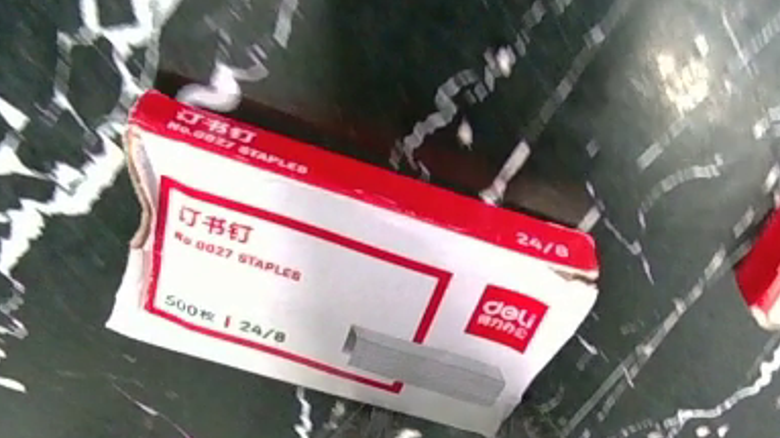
**Question:** What's the real length of the small box at <306, 265>, longest dimension?
**Answer:** 6.4 cm, roughly.

